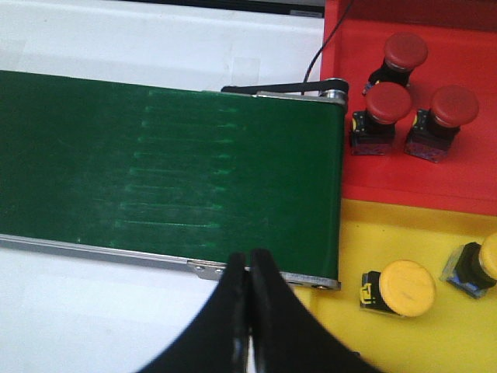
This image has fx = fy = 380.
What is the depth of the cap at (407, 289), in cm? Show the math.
Physical size ~ 3.7 cm
Opposite edges: (407, 260), (407, 315)
Size in pixels = 315 - 260 = 55 px
Depth = focal length * physical size / size in pixels = 380 * 3.7 / 55 = 25.6 cm
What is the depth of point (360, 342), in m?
0.32
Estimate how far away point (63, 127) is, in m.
0.33
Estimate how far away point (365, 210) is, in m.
0.34
